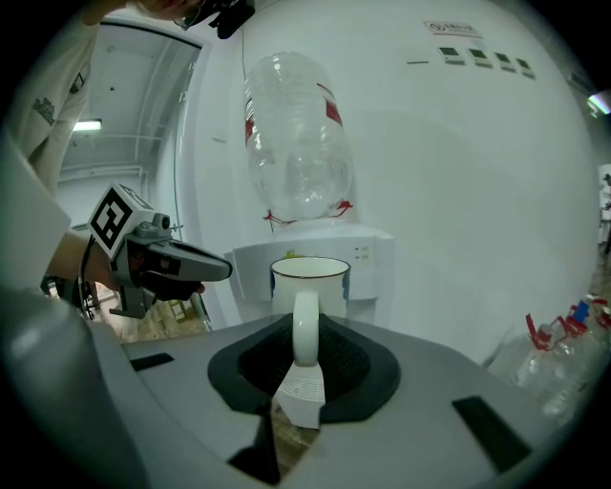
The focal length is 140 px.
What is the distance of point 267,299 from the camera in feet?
0.815

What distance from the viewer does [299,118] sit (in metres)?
0.222

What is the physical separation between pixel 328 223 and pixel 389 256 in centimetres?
14.3

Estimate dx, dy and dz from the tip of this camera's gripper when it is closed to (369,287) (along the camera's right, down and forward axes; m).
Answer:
(0.106, 0.015, 0.104)

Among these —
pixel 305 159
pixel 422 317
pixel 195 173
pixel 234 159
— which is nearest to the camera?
pixel 305 159

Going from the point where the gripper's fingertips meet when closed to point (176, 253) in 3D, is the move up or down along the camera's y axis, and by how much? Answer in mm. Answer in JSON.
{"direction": "up", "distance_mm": 42}

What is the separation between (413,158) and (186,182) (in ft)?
3.029

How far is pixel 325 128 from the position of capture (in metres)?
0.236

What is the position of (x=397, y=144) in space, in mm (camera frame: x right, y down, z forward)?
(279, -304, 348)

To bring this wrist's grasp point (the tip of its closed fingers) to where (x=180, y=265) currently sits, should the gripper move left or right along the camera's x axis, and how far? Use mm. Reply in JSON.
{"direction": "left", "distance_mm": 136}

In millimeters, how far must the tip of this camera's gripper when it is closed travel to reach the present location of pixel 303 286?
21

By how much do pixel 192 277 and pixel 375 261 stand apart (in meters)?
0.247

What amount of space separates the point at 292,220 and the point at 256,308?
0.644 feet

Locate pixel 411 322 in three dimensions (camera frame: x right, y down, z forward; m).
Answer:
(0.384, 0.287, 0.419)

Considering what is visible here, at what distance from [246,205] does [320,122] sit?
0.591m

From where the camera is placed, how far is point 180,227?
563 millimetres

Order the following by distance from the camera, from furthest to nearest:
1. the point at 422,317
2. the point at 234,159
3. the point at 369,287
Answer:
the point at 234,159 > the point at 422,317 > the point at 369,287

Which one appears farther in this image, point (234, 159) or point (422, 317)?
point (234, 159)

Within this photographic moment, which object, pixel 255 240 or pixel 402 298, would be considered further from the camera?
pixel 255 240

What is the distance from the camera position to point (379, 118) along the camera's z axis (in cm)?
35.0

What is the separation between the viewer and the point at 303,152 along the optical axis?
0.244 meters

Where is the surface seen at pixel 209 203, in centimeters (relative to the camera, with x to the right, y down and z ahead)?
(-50.2, -20.6, 65.2)

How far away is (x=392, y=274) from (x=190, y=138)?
988mm

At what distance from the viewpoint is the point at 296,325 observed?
93 millimetres

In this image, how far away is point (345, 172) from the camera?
28.8 centimetres

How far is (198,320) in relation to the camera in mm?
1307

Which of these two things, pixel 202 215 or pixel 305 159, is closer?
pixel 305 159
